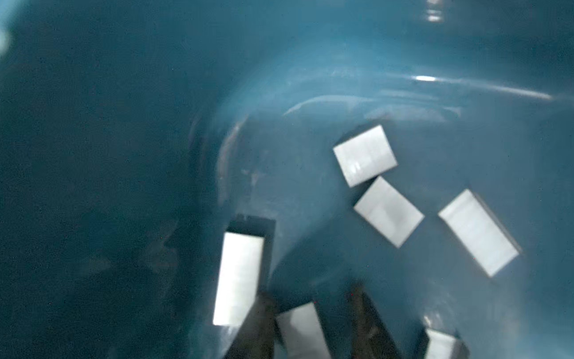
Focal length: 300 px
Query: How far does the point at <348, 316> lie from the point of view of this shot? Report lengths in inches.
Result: 4.0 in
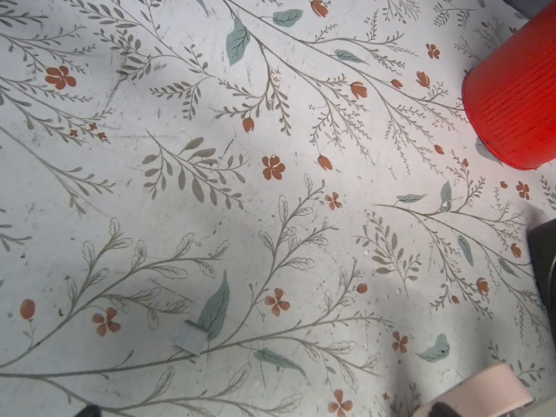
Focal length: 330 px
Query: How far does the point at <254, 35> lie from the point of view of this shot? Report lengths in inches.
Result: 9.7 in
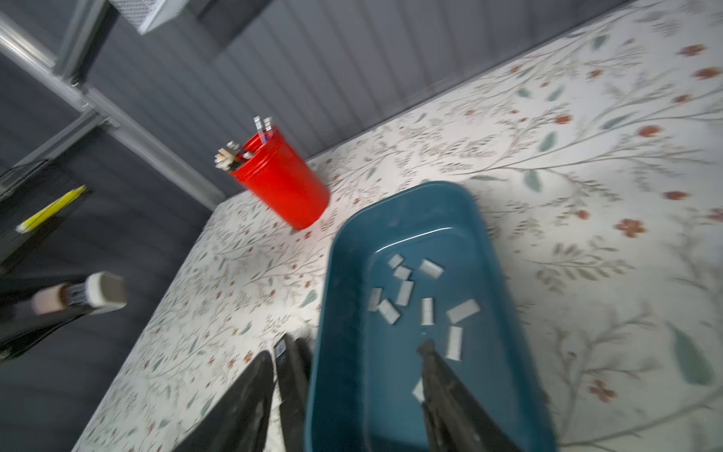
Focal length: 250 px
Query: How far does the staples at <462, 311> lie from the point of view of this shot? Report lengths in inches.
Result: 9.3 in
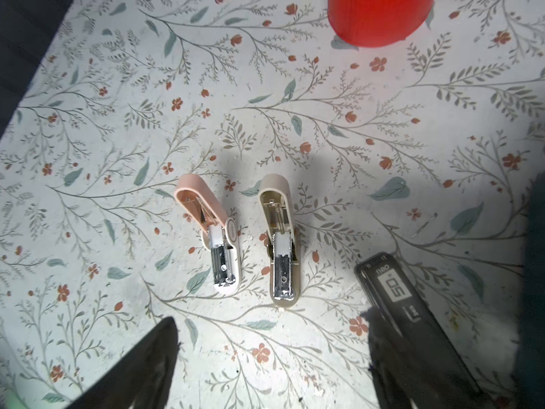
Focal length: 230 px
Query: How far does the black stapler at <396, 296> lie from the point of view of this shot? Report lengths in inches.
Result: 6.3 in
